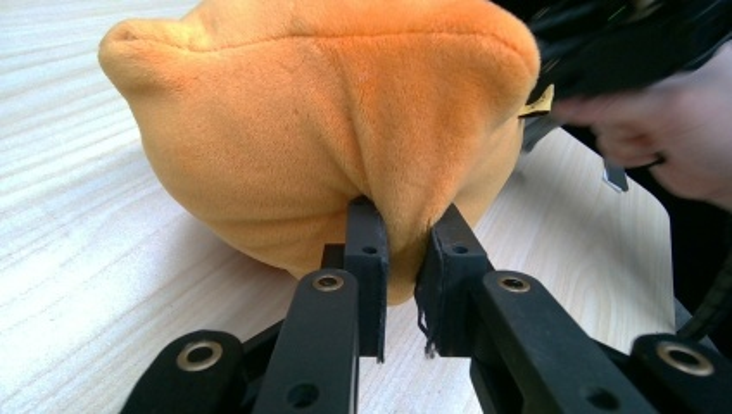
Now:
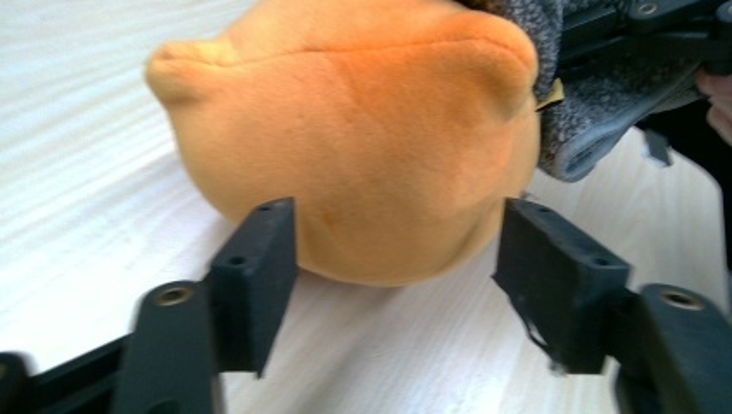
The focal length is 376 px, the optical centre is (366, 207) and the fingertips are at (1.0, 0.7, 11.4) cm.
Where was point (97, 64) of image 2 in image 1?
[49, 44]
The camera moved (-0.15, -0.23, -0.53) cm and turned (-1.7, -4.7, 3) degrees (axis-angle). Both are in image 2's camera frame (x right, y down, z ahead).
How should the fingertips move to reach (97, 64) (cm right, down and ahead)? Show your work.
Same point in image 1: (49, 44)
Lens distortion: small
Without the rotation = (49, 44) rotated by (1.7, 4.7, -3) degrees = (87, 57)
Parallax in x = 87 − 97 = -10 px
Pixels from centre = 87 − 366 = -279 px
Depth = (focal length × move right − pixels from centre × move ahead) ÷ parallax = (376 × (-0.15) − (-279) × (-0.53)) ÷ (-10) = (-56.4 − 147.87) ÷ (-10) = -204.27 ÷ (-10) = 20.4 cm
Right of the camera = (x − centre x) × depth ÷ focal length = (97 − 366) × 20.4 ÷ 376 = -14.6 cm
Down from the camera = (y − centre y) × depth ÷ focal length = (64 − 207) × 20.4 ÷ 376 = -7.8 cm
From the fingertips = (right, down, depth) − fingertips = (-14.6, -7.8, 20.4) − (1.0, 0.7, 11.4) = (-15.6, -8.5, 9.0) cm
Would the fingertips close on that exact spot? no
